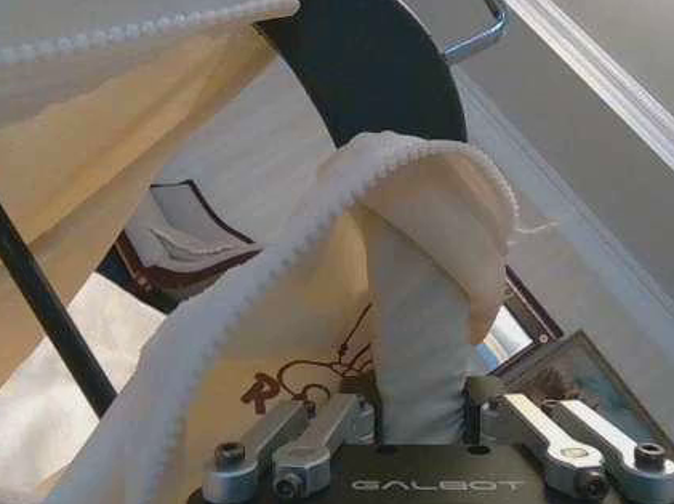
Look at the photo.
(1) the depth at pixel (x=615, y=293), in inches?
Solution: Its depth is about 137.7in.
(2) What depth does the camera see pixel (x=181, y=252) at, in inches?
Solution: I'd estimate 127.0in.
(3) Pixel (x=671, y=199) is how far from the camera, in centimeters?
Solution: 282.0cm.
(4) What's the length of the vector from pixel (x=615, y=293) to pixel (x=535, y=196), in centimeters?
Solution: Approximately 75.3cm.
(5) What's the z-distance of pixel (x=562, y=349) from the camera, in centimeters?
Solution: I'd estimate 342.6cm.
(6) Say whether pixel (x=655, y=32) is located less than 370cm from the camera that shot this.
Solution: yes
